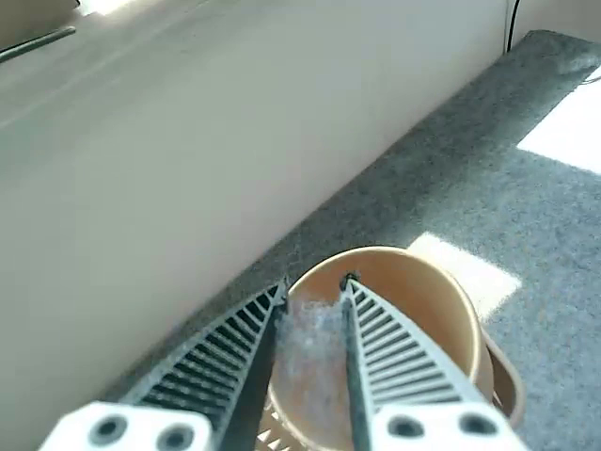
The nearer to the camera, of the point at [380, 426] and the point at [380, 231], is the point at [380, 426].
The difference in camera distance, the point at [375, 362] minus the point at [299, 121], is -30.9 cm.
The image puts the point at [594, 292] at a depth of 31.7 cm.
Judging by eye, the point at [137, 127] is 31.3 cm from the camera.
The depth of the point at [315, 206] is 47.6 cm.
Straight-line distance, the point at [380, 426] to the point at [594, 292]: 31.9 cm.
